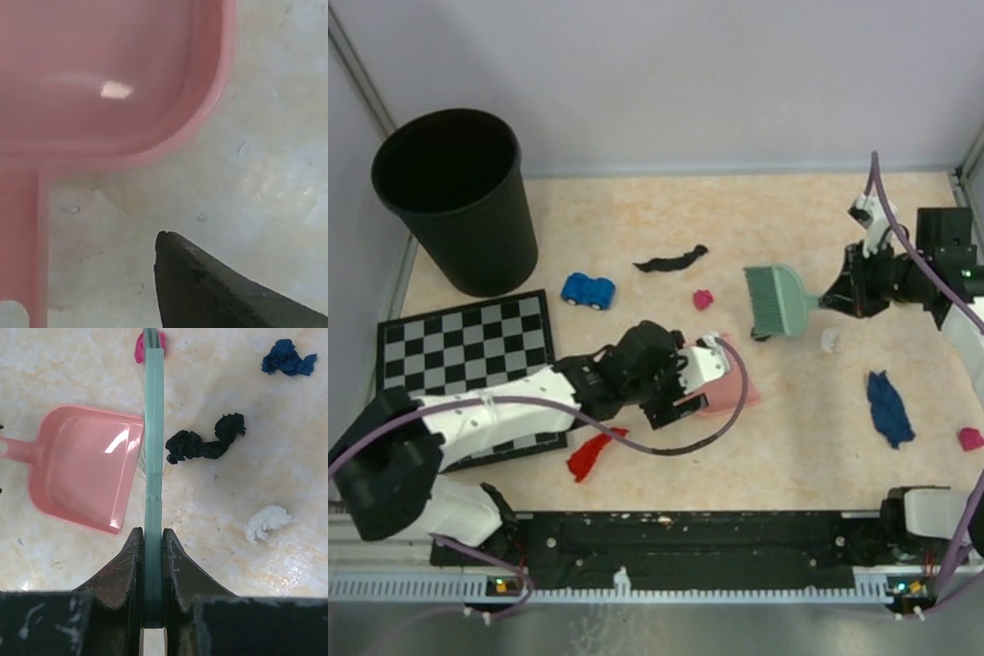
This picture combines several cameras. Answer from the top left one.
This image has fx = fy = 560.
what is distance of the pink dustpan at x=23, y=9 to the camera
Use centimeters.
19.6 cm
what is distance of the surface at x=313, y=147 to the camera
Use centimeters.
20.3 cm
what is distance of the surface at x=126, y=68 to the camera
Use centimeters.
19.9 cm
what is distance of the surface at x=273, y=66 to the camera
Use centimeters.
19.9 cm
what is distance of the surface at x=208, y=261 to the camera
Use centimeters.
13.1 cm
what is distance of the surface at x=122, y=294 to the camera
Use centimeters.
21.0 cm
